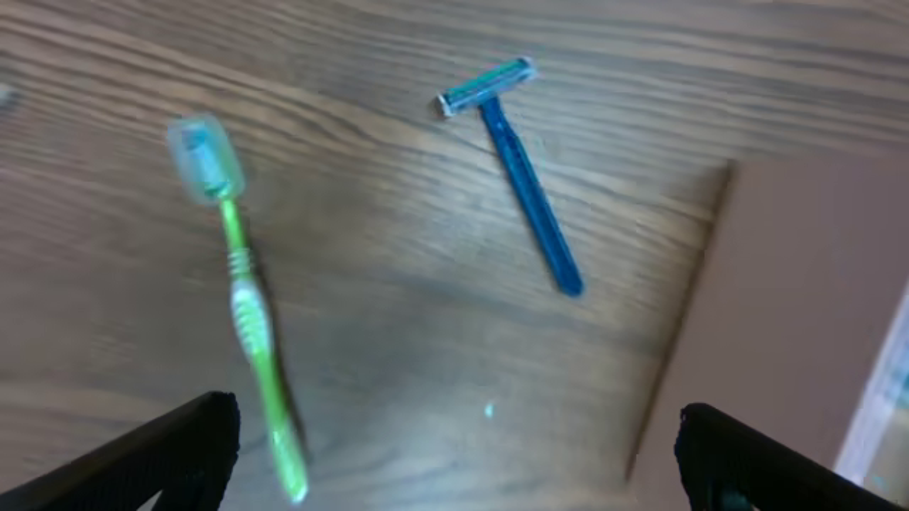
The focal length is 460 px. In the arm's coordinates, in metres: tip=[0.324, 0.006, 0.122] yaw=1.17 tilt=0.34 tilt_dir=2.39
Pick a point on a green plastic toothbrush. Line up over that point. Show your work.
Green plastic toothbrush: pixel (196, 135)
Spot straight below the gripper: (421, 288)
Offset right in the picture ≈ -0.091 m
Offset up in the picture ≈ 0.069 m
Picture right, in the arm's axes = (cos(yaw), sin(yaw)) = (cos(1.17), sin(1.17)) = (0.390, 0.921)
Picture up, in the arm's axes = (-sin(yaw), cos(yaw)) = (-0.921, 0.390)
Move = offset right · picture right + offset up · picture up = -0.091 · (0.390, 0.921) + 0.069 · (-0.921, 0.390) = (-0.099, -0.057) m
Target = tip + move = (0.324, 0.006) + (-0.099, -0.057) = (0.225, -0.051) m
Distance to move = √((-0.099)² + (-0.057)²) = 0.114 m
Lined up before moving (within 0.02 m)? 0.114 ≥ 0.02, so no
